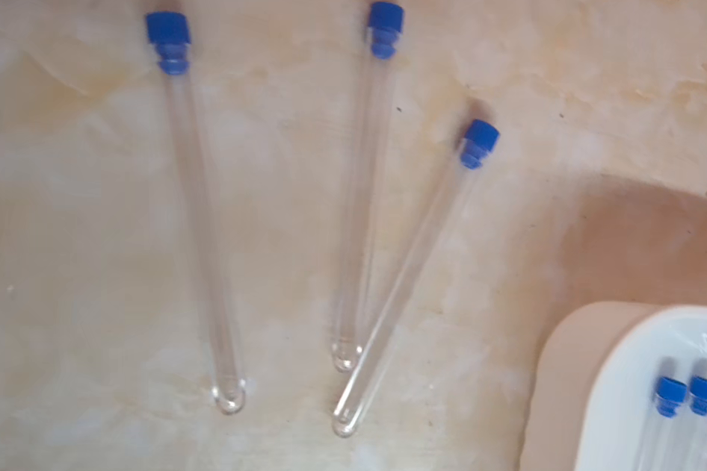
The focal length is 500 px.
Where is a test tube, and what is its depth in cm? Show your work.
Location: (477, 142)
Edge pixels: (336, 433), (486, 123)
Span in pixels = √((486 − 336)² + (433 − 123)²) = 344 px
Real span ≈ 16.3 cm
Distance = focal length × real span ÷ span in pixels = 500 × 16.3 ÷ 344 = 23.7 cm
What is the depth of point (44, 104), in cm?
19.8
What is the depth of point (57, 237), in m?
0.21
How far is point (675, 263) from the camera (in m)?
0.31
